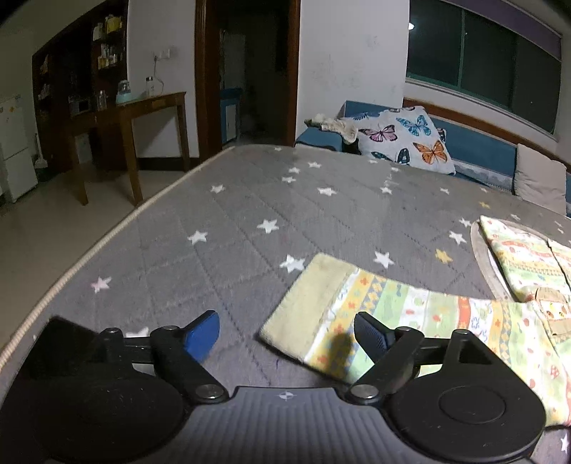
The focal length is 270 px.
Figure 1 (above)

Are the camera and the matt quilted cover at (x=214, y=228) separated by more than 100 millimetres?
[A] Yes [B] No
A

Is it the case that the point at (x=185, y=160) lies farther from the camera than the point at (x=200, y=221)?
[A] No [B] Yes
B

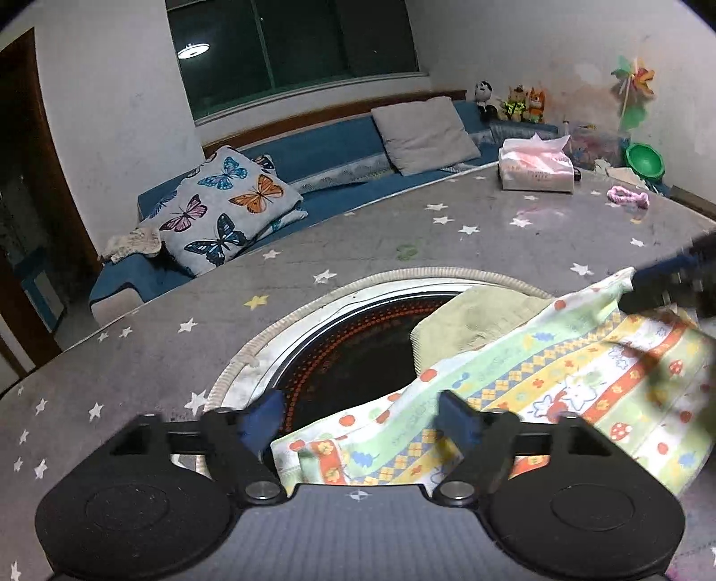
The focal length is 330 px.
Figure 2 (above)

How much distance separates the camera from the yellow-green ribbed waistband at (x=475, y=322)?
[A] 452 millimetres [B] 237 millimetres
B

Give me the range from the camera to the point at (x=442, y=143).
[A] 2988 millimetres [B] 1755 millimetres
B

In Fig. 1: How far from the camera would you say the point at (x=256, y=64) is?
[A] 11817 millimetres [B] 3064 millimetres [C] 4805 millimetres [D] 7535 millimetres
B

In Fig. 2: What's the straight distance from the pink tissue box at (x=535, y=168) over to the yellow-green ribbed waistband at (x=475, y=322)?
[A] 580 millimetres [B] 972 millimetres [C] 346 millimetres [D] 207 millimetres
C

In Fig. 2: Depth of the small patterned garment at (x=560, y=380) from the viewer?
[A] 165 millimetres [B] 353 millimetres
A

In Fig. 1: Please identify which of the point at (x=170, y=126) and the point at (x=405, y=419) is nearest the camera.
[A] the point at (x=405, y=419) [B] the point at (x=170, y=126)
A

